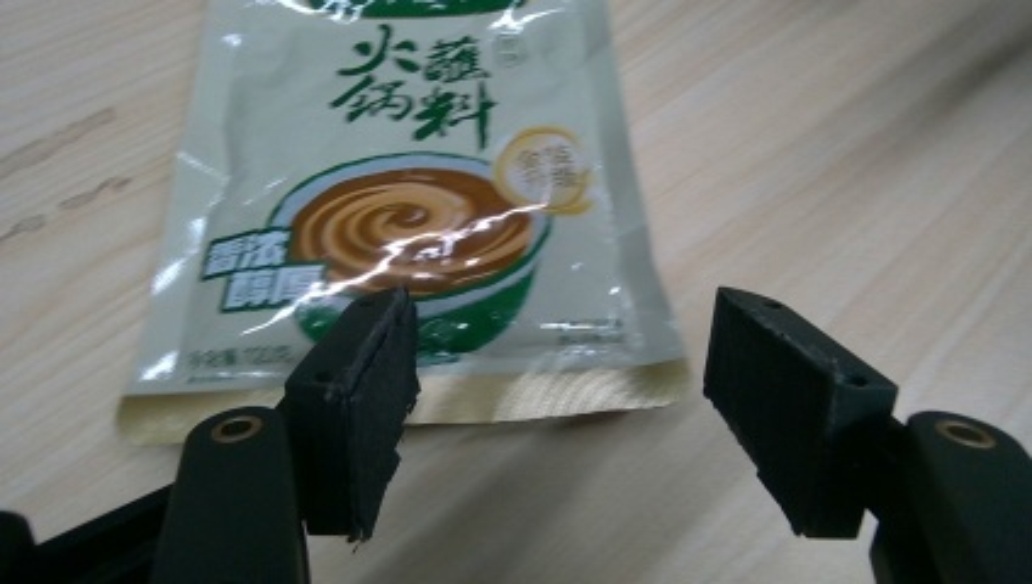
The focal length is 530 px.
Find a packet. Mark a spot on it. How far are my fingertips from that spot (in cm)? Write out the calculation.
Where the fingertips would meet: pixel (561, 327), depth ≈ 11.4 cm
Packet: pixel (402, 156), depth ≈ 14.2 cm
Forward = object depth − fingertip depth = 14.2 − 11.4 = 2.8 cm
Right of the fingertips ≈ -4.0 cm
Down from the fingertips ≈ -4.4 cm
Distance = √(forward² + right² + down²) = √(2.8² + (-4.0)² + (-4.4)²) = 6.6 cm
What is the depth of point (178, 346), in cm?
13.2
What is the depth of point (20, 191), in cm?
15.0
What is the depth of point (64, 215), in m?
0.15
